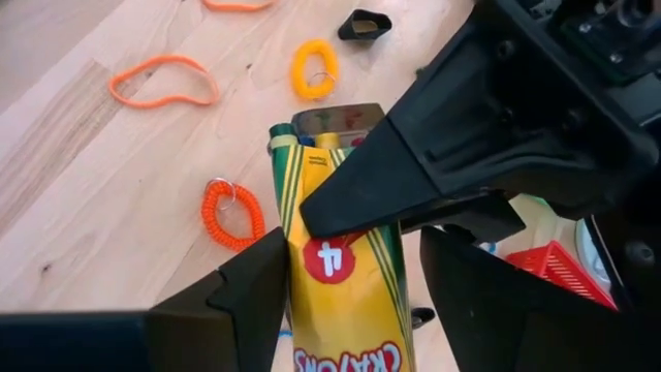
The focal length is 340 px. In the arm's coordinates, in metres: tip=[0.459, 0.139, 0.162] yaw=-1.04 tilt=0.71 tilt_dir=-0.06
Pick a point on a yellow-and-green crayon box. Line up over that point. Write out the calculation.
Yellow-and-green crayon box: at (352, 332)
Spot straight below the gripper: (361, 241)
Error right in the picture ≈ -0.009 m
Error up in the picture ≈ -0.025 m
Picture right, in the arm's axes = (cos(yaw), sin(yaw)) = (cos(-1.04), sin(-1.04)) = (0.506, -0.862)
Picture up, in the arm's axes = (-sin(yaw), cos(yaw)) = (0.862, 0.506)
Move = error right × picture right + error up × picture up = -0.009 × (0.506, -0.862) + (-0.025) × (0.862, 0.506) = (-0.026, -0.005) m
Target = tip + move = (0.459, 0.139) + (-0.026, -0.005) = (0.433, 0.134) m
Distance to move = √((-0.026)² + (-0.005)²) = 0.026 m
Already lined up (within 0.02 m)? 0.026 ≥ 0.02, so no
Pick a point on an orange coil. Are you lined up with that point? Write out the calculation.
Orange coil: at (219, 189)
Spot straight below the gripper: (361, 241)
Error right in the picture ≈ -0.026 m
Error up in the picture ≈ 0.044 m
Picture right, in the arm's axes = (cos(yaw), sin(yaw)) = (cos(-1.04), sin(-1.04)) = (0.506, -0.862)
Picture up, in the arm's axes = (-sin(yaw), cos(yaw)) = (0.862, 0.506)
Move = error right × picture right + error up × picture up = -0.026 × (0.506, -0.862) + 0.044 × (0.862, 0.506) = (0.025, 0.045) m
Target = tip + move = (0.459, 0.139) + (0.025, 0.045) = (0.484, 0.184) m
Distance to move = √(0.025² + 0.045²) = 0.051 m
Lined up (within 0.02 m)? 0.051 ≥ 0.02, so no
